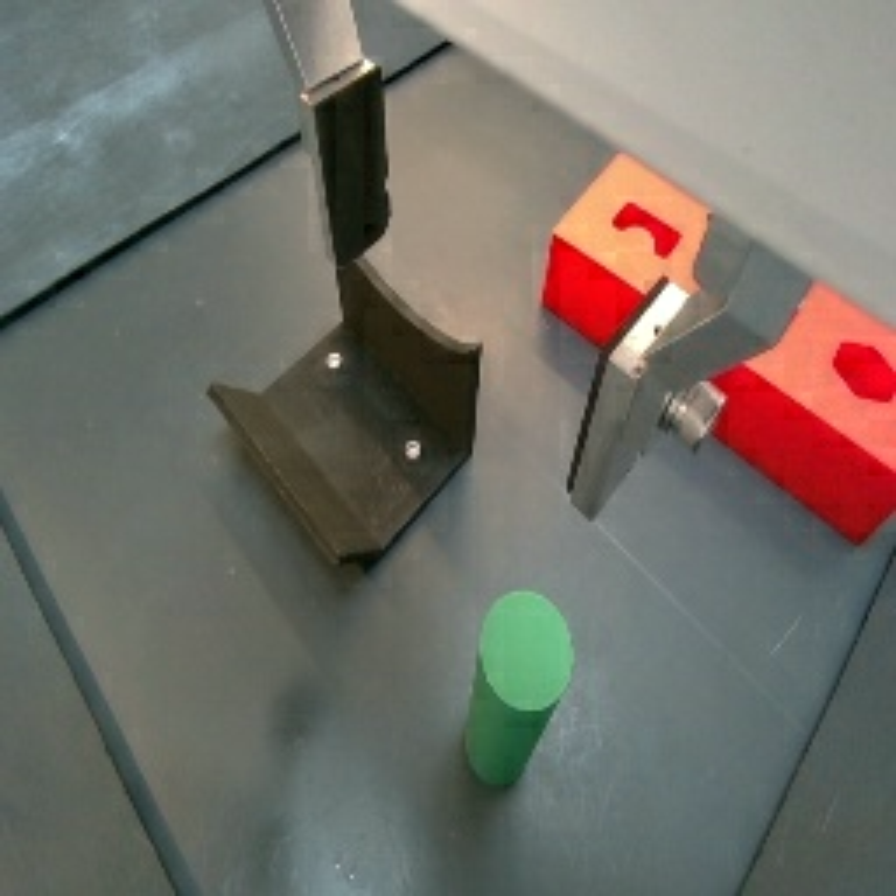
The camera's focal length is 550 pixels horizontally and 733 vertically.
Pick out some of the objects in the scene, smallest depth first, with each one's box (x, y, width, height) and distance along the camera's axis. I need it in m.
green cylinder: [466, 592, 108, 196]; 0.189 m
red block: [542, 158, 354, 384]; 0.298 m
black plastic bracket: [210, 262, 273, 302]; 0.347 m

